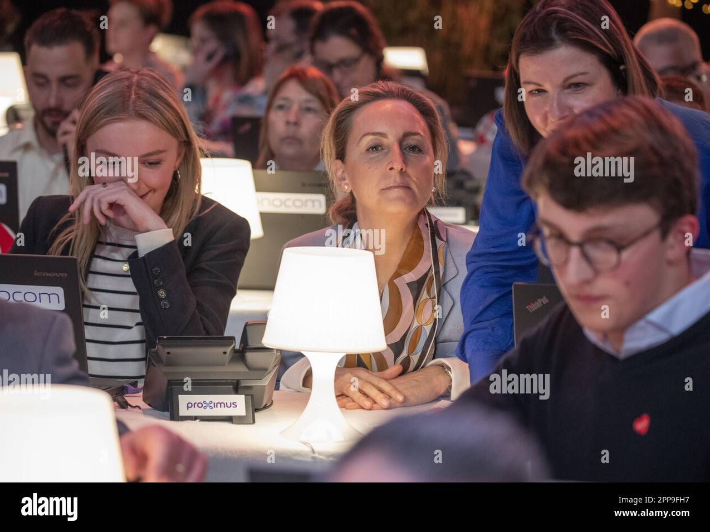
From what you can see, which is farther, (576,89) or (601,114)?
(576,89)

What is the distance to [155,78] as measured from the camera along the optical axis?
2.82 meters

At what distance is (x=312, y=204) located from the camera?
11.6ft

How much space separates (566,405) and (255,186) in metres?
2.03

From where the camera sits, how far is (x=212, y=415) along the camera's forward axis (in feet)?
7.56

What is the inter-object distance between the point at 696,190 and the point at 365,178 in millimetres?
1083

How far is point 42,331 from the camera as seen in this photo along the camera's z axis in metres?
2.07

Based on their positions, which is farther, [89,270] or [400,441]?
[89,270]

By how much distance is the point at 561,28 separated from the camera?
225cm

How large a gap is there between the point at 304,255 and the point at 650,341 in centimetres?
78

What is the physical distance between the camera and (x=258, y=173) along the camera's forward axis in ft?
11.9

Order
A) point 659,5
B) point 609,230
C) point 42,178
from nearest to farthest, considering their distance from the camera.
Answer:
point 609,230 < point 42,178 < point 659,5

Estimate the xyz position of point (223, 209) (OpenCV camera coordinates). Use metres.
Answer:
(-0.39, -0.17, 2.88)

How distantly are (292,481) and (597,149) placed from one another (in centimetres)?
81

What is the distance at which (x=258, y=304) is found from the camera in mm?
3525

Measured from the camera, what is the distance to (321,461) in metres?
2.12

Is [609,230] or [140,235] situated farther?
[140,235]

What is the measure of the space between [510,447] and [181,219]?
1450mm

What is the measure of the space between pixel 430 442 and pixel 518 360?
58cm

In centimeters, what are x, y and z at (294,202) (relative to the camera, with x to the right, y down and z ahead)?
(-22, -23, 361)

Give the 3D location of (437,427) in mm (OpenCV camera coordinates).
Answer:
(119, 233, 1408)

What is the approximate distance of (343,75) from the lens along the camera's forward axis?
5.23 m
